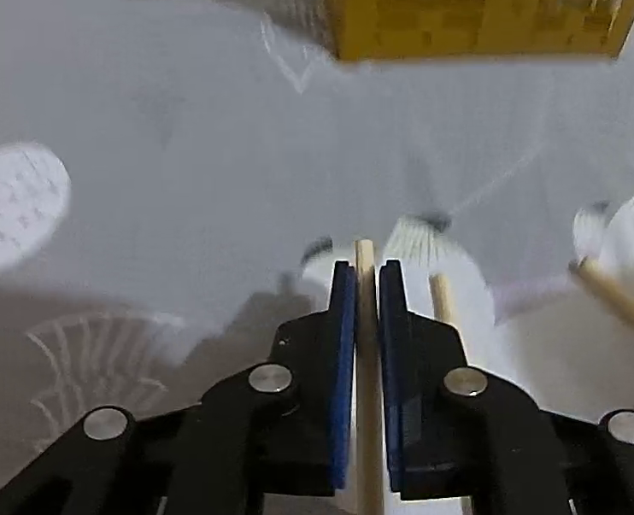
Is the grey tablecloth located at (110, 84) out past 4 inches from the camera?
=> yep
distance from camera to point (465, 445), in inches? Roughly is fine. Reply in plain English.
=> Along the camera's viewing axis, point (465, 445) is 3 inches out.
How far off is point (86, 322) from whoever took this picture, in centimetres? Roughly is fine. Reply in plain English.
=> Looking through the camera, point (86, 322) is about 16 centimetres away.
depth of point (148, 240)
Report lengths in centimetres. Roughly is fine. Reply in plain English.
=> The camera sees point (148, 240) at a depth of 18 centimetres.
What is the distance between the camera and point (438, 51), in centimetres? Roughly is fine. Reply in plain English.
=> From the viewpoint of this photo, point (438, 51) is 22 centimetres away.
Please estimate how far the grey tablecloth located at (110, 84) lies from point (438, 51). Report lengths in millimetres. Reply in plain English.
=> The vector from the grey tablecloth located at (110, 84) to point (438, 51) has a length of 149 millimetres.
